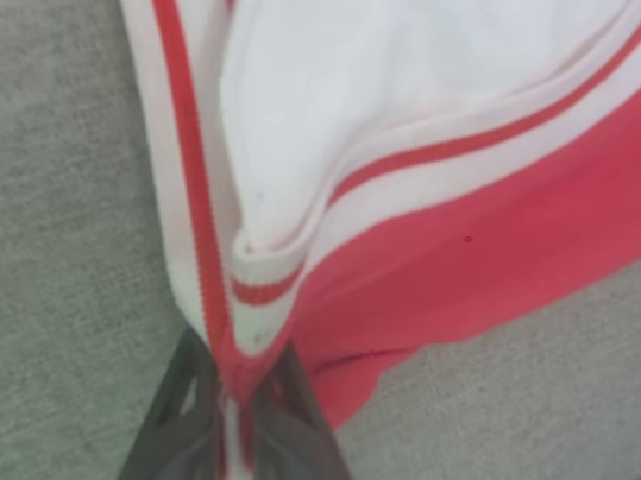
Query: Give me the range from the camera to point (633, 180). Roughly is fine. Say it as you would aloud.
Result: Fourteen centimetres.
Query: Need depth of point (431, 402) from the camera. Roughly is fine. Say it as you would aloud.
Result: Thirteen centimetres.
Query: How far off is point (94, 176) from whoever took this picture? Roughly is fine. Say it as you would aloud.
Result: Ten centimetres.
Query: I want to know how far point (402, 289) is from the camera. Roughly is fine. Say it as you would aloud.
Result: Twelve centimetres.
Query: How much distance separates the camera from point (184, 241)? Roughly is fine. Say it as you would aloud.
Result: Ten centimetres.
